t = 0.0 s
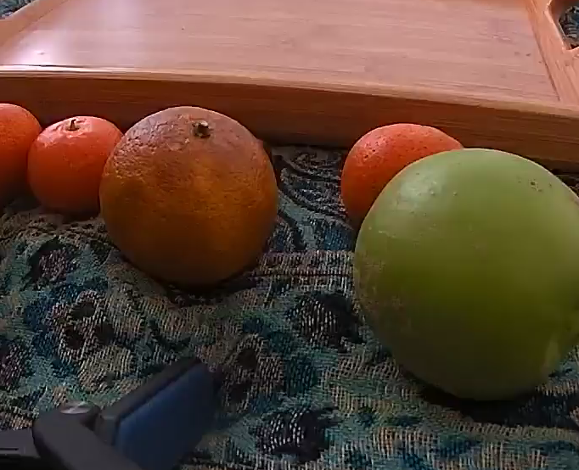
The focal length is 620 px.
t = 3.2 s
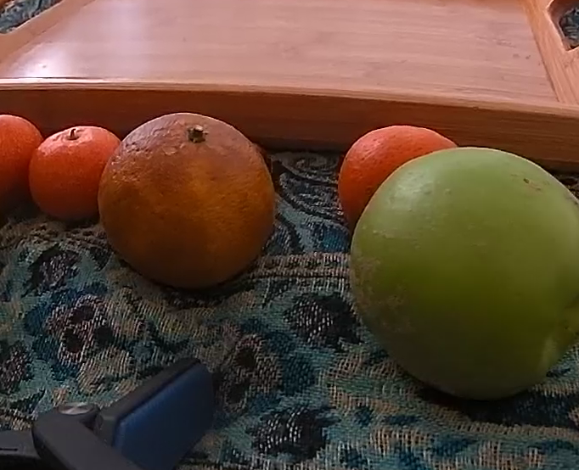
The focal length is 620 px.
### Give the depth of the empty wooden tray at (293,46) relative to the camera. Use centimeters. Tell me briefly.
Maybe 31.1 cm.

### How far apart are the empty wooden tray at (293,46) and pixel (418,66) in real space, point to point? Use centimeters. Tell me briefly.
Roughly 6.7 cm.

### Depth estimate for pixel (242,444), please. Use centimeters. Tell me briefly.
Approximately 13.3 cm.

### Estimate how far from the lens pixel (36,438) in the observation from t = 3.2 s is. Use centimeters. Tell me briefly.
Looks like 8.4 cm.

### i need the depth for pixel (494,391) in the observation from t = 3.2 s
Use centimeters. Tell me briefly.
I'd estimate 12.7 cm.

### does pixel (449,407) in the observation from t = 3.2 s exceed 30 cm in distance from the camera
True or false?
False

